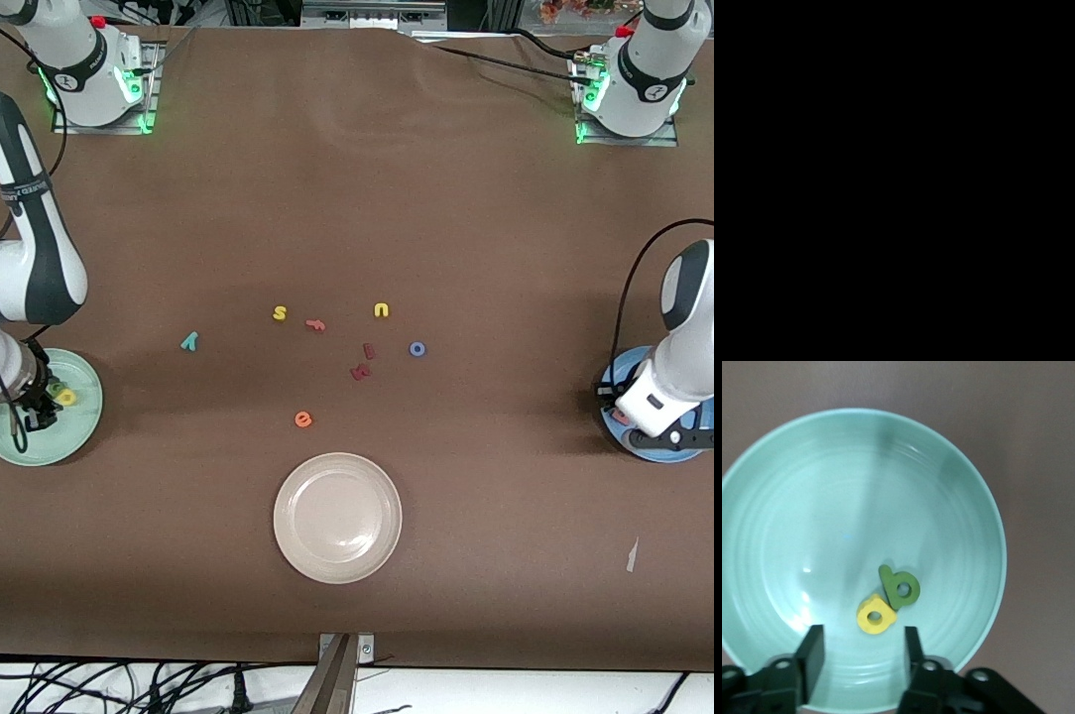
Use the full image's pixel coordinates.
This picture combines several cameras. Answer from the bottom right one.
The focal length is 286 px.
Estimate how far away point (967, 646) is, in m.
0.20
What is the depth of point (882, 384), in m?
0.20
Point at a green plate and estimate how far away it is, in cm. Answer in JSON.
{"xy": [757, 508], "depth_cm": 18.9}
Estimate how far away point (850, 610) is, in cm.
20.5
